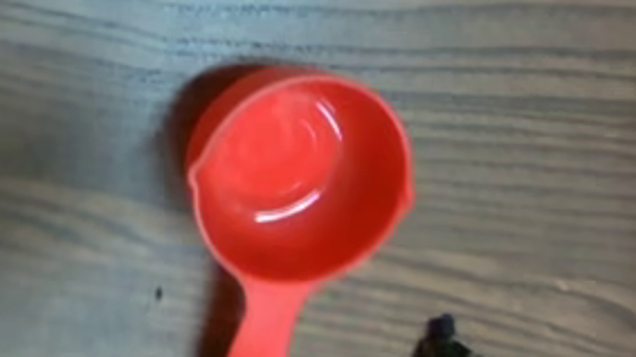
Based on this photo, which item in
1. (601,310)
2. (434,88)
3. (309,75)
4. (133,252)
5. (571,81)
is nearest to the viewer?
(309,75)

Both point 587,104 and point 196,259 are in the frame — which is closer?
point 196,259

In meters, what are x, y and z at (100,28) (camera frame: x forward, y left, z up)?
(0.205, 0.064, 0.044)

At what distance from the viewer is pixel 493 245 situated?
10.93 inches

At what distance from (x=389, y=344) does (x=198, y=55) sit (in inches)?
4.89

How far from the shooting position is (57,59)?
203mm

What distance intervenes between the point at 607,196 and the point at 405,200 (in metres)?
0.104

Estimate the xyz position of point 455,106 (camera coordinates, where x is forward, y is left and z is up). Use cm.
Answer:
(25.8, -4.4, 2.5)

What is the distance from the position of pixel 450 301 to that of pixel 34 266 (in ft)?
0.478

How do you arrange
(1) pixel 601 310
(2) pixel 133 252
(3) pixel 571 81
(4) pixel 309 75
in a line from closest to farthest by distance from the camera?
(4) pixel 309 75
(2) pixel 133 252
(3) pixel 571 81
(1) pixel 601 310

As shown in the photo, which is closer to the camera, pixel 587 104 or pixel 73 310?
pixel 73 310

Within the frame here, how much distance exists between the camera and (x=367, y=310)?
0.869 ft

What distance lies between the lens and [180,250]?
0.233 meters

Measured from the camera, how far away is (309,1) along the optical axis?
229 mm

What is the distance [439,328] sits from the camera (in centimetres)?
27.8

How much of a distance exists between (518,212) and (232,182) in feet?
0.357

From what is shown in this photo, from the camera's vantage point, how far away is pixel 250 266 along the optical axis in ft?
0.717

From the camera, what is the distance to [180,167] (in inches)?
8.89

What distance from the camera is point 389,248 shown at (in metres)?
0.262

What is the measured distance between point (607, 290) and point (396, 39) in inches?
5.18

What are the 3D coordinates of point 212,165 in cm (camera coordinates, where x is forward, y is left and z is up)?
(21.9, 3.2, 0.4)

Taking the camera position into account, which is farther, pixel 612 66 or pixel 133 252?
pixel 612 66
